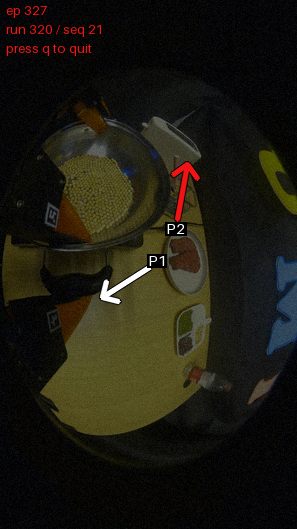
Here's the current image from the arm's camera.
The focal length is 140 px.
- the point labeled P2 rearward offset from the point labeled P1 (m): 0.08
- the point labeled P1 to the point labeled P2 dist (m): 0.50
